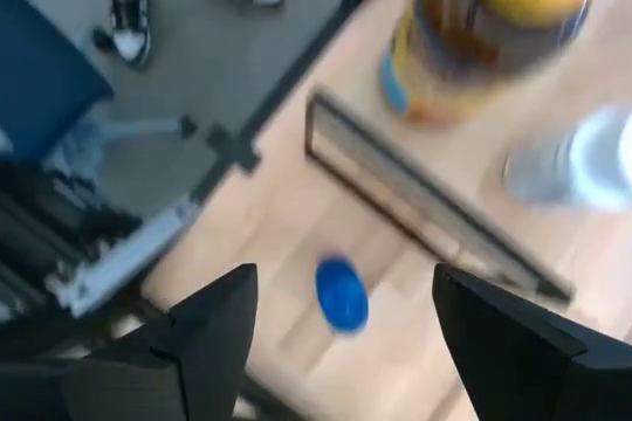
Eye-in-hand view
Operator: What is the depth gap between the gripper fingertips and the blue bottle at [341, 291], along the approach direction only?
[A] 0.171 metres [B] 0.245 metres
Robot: A
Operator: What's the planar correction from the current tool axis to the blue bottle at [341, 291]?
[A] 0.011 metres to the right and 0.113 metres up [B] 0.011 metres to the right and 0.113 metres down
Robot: B
